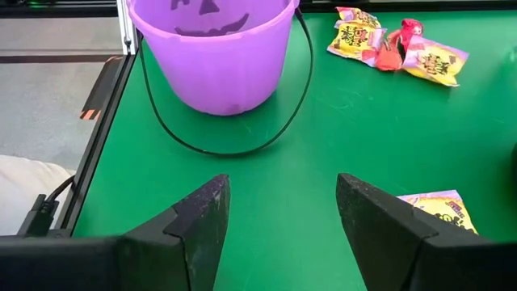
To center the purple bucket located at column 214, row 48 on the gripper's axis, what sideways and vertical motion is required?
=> Left by 1.9 in, up by 2.1 in.
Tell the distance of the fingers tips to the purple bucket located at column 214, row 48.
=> ~6.2 in.
